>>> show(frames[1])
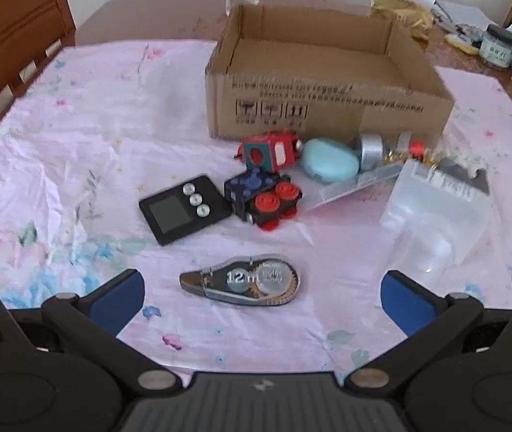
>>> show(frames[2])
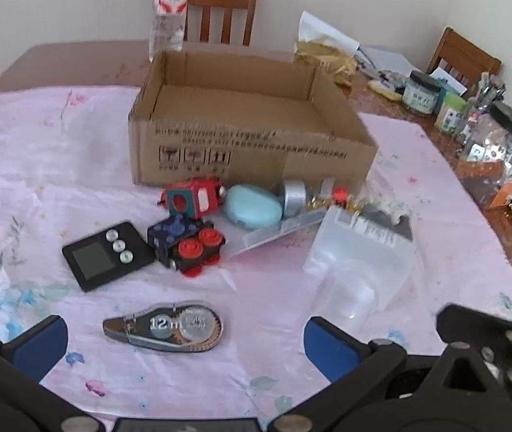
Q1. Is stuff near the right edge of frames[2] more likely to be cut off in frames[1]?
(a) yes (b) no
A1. (a) yes

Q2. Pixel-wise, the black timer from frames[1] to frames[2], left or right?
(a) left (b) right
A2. (a) left

